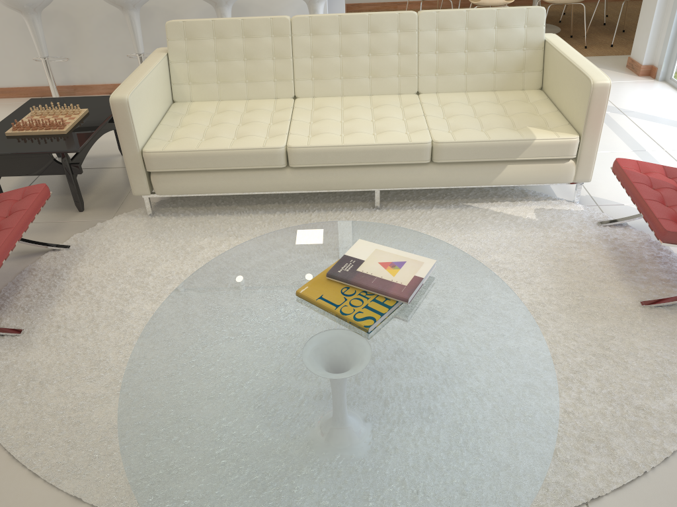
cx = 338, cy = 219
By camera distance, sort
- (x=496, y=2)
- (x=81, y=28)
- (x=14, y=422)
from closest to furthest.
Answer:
1. (x=14, y=422)
2. (x=81, y=28)
3. (x=496, y=2)

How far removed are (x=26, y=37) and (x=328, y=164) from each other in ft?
11.5

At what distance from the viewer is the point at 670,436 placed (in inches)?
78.4

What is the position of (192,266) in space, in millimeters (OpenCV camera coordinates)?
(-735, 239, 2951)

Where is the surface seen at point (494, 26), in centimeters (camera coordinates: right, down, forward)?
(96, -119, 361)

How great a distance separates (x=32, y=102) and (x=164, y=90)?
1.05 meters

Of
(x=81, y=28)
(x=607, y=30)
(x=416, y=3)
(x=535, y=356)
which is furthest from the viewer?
(x=416, y=3)

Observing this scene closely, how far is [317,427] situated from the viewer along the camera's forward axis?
5.26ft

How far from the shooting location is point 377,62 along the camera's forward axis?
12.0 ft

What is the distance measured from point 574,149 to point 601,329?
108 centimetres

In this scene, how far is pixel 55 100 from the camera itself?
13.0 ft

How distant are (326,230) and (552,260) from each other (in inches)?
47.0

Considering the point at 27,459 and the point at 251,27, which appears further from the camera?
the point at 251,27

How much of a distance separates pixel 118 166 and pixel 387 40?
6.56ft

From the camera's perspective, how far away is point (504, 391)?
168 centimetres

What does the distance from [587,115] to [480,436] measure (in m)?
2.06

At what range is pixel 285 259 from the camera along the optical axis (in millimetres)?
2288

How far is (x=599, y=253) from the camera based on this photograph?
2.93 m

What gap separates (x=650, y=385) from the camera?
7.18 feet

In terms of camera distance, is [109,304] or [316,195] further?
[316,195]

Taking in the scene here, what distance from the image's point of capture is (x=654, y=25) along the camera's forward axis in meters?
4.98

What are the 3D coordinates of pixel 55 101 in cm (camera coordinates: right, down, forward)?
(-190, -79, 394)
